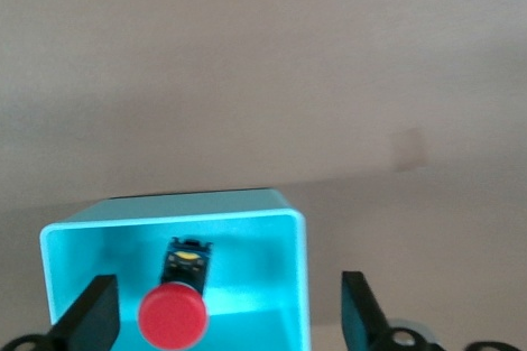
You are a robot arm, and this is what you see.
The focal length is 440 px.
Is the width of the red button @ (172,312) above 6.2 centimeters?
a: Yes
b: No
b
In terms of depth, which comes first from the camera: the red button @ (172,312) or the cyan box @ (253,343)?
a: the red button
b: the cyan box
a
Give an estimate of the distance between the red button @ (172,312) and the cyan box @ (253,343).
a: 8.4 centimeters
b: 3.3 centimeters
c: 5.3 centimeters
a
